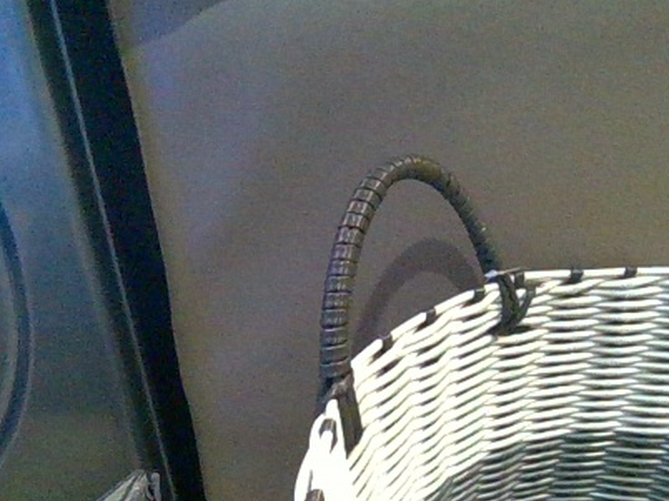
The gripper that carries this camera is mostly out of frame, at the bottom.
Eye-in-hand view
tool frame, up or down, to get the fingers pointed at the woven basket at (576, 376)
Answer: down
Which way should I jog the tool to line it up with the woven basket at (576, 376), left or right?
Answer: right
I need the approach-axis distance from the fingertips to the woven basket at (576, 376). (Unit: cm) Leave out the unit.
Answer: 26.8
